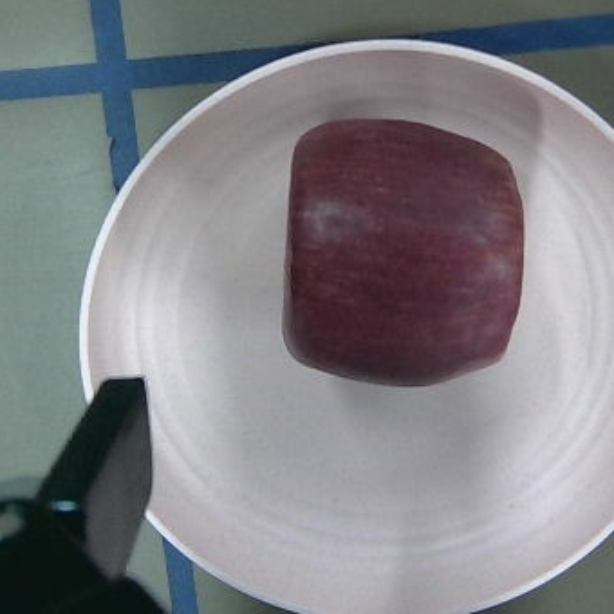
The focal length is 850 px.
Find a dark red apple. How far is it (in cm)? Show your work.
Location: (407, 230)
Opposite edges: (399, 384), (410, 122)
Size in pixels = sqrt((410 - 399)^2 + (384 - 122)^2) = 262 px
Real size ≈ 7.1 cm
Distance from the camera = focal length * real size / size in pixels = 850 * 7.1 / 262 = 23.0 cm
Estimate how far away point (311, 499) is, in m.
0.302
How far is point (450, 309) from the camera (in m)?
0.214
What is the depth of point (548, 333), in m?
0.295
